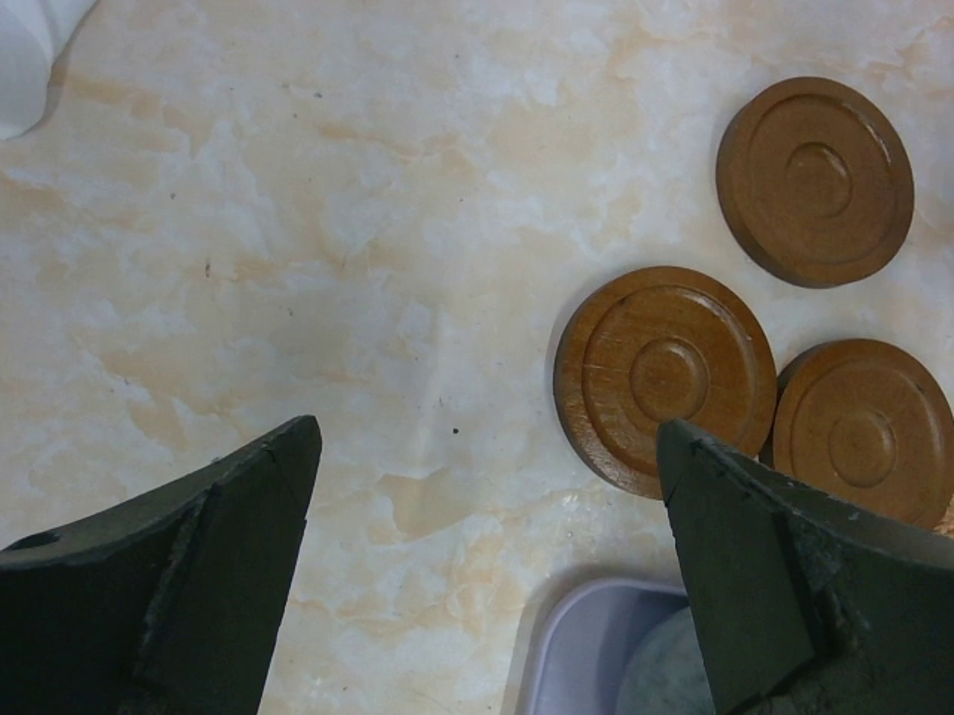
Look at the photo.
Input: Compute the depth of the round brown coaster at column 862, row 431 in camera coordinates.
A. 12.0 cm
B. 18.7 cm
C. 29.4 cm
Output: C
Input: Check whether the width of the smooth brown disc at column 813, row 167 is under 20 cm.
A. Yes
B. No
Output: A
